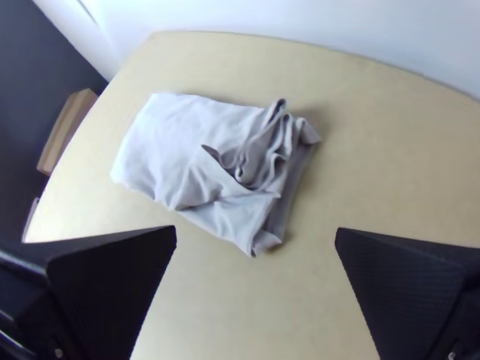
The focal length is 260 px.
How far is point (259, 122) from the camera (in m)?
0.357
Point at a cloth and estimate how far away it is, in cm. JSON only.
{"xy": [214, 155], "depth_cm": 31.8}
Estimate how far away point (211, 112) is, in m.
0.389
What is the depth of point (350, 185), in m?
0.320
